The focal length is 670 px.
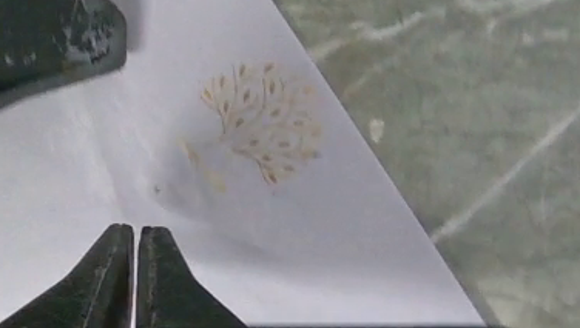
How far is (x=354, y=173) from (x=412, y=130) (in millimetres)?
18

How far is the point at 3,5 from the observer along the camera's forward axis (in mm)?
116

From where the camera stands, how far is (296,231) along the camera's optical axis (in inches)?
6.93

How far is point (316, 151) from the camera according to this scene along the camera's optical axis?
0.169 metres

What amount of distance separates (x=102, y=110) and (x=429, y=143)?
81 millimetres

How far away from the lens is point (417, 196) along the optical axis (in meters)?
0.180

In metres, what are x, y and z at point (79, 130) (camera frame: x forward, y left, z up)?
(0.157, 0.051, 0.008)

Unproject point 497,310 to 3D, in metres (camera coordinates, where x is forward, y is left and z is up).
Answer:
(0.196, -0.055, -0.040)

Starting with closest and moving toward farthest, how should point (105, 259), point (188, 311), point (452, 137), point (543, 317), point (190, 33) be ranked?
point (188, 311), point (105, 259), point (190, 33), point (452, 137), point (543, 317)

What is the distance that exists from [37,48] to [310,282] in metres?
0.096

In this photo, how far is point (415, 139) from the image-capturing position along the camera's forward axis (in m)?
0.174

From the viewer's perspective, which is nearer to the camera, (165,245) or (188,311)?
(188,311)

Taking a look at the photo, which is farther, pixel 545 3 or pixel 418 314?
pixel 418 314

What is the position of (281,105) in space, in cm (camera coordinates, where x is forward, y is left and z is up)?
(16.3, 0.3, 1.4)

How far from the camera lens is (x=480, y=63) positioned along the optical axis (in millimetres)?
169

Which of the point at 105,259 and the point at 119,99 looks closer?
the point at 105,259

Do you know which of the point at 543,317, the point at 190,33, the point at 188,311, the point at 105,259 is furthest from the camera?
the point at 543,317

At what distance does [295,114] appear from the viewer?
16.5cm

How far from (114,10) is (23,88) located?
0.028 m

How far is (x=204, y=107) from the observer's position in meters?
0.160

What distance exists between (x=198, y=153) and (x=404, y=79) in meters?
0.053

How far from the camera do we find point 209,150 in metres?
0.164
